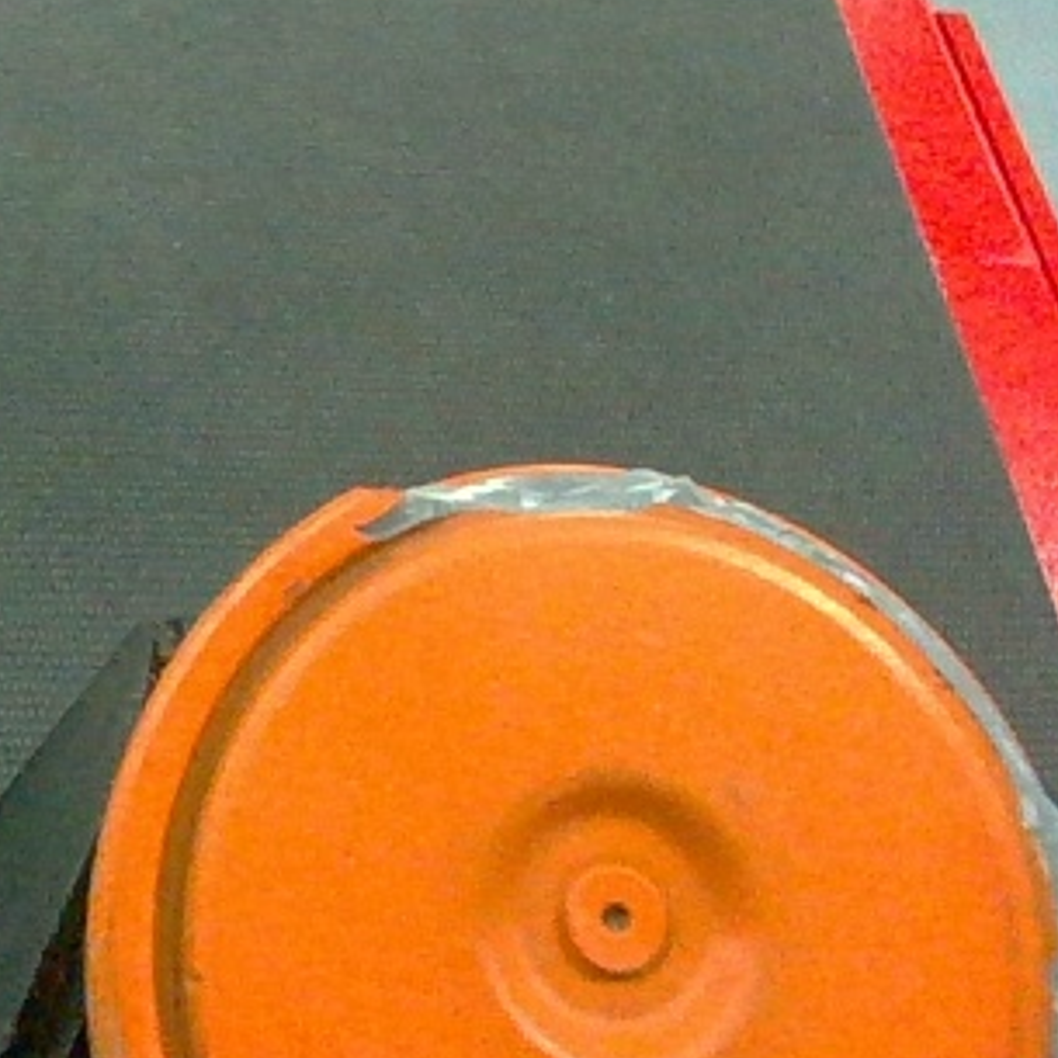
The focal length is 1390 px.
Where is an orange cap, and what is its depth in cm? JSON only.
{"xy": [563, 820], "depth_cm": 6.4}
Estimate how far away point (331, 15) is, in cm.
36.1
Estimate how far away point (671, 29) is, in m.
0.368
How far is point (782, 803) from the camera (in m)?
0.064
